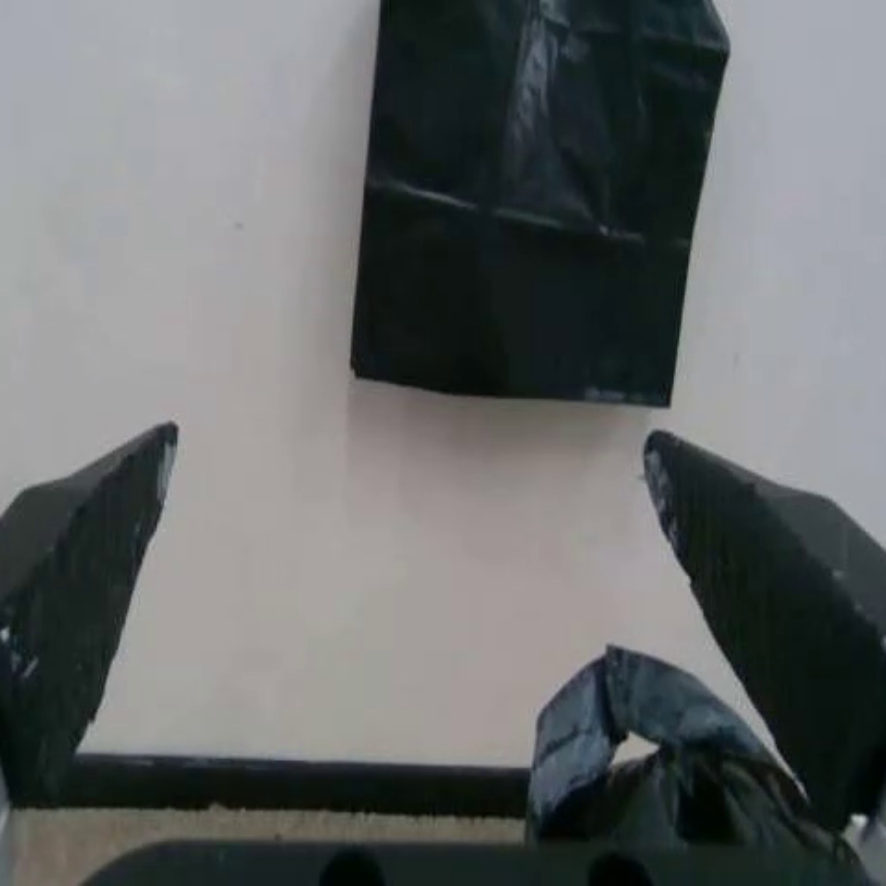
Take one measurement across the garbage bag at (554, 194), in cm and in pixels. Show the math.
Actual size: about 29.5 cm
Edge pixels: (367, 178), (697, 207)
Size in the image = sqrt((697 - 367)^2 + (207 - 178)^2) = 331 px
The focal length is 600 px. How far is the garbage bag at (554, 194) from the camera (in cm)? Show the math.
Distance = focal length * actual size / size in the image = 600 * 29.5 / 331 = 53.5 cm
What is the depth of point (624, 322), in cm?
54.5
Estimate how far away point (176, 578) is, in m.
0.61
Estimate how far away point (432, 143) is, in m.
0.49
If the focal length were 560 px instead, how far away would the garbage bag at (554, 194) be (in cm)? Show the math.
Distance = focal length * actual size / size in the image = 560 * 29.5 / 331 = 49.9 cm
